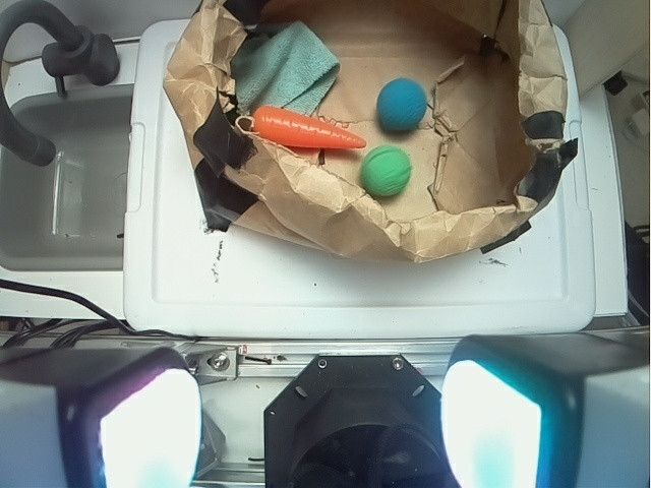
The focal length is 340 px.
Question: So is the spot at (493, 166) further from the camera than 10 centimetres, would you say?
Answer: Yes

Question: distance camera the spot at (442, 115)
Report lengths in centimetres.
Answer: 29.9 centimetres

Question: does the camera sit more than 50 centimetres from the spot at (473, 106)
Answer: No

